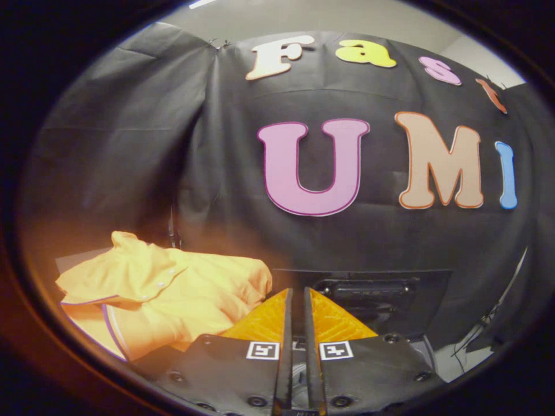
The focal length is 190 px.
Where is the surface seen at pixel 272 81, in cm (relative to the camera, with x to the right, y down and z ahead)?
(-3.8, -47.0, 48.5)

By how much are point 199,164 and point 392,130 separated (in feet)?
1.86

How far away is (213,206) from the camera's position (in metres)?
0.58

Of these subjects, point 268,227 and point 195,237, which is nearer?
point 268,227

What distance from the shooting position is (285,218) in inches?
20.72

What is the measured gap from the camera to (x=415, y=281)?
23.1 cm

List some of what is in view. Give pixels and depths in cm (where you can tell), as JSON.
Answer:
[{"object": "black handle-like panel", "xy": [369, 288], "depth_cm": 25.3}, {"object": "orange polo shirt", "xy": [161, 292]}]

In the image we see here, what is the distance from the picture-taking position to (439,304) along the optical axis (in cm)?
21.3

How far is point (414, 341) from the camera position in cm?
22.2

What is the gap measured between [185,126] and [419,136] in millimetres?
675

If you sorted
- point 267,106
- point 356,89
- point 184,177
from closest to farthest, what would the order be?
point 356,89 < point 267,106 < point 184,177

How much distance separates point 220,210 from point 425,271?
1.857ft

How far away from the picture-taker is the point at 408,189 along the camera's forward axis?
374mm

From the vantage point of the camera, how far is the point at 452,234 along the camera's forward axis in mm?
356

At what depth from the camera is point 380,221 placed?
42.6 cm

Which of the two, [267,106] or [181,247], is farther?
[181,247]

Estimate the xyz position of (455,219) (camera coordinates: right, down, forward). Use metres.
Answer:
(0.486, 0.032, 0.351)

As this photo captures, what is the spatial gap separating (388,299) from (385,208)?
26.4 centimetres
